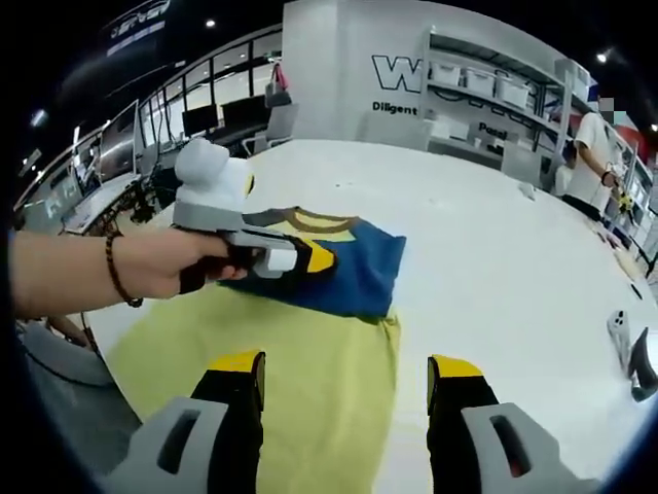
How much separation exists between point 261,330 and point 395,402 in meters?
0.160

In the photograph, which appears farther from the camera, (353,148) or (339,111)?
(339,111)

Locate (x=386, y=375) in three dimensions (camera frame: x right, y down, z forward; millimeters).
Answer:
(44, 115, 186)

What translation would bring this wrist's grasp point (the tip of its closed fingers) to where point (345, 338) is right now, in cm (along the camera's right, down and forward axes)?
(-0.6, 3.0, 9.1)

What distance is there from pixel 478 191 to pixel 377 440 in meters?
0.678

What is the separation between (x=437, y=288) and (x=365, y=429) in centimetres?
19.9

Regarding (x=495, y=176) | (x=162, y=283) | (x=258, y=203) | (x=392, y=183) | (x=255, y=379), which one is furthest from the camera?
(x=495, y=176)

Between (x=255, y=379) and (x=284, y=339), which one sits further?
(x=284, y=339)

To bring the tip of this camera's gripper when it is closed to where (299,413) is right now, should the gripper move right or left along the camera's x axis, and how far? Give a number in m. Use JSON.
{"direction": "left", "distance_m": 0.049}

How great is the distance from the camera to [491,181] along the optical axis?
0.664 meters

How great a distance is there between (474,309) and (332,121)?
2759 millimetres

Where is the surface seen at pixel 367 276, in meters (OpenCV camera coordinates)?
(0.034, 0.025, 0.278)

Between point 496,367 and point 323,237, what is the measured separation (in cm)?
31.1

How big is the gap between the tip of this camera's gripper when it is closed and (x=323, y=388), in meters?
0.088

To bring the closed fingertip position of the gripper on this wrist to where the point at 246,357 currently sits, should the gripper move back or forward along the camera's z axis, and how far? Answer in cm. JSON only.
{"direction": "back", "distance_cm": 3.9}

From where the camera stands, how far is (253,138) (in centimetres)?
197.9

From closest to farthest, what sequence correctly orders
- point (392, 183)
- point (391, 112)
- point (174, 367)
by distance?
point (174, 367) < point (392, 183) < point (391, 112)

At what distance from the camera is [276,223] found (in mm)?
382

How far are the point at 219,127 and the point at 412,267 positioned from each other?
387.3 centimetres

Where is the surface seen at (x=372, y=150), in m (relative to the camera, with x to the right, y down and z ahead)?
(0.134, -0.451, 0.836)

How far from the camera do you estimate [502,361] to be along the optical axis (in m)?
0.180

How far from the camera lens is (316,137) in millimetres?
2513

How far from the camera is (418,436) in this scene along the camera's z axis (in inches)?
5.32

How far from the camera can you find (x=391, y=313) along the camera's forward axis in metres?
0.228

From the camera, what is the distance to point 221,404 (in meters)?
0.052

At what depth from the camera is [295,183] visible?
540 mm
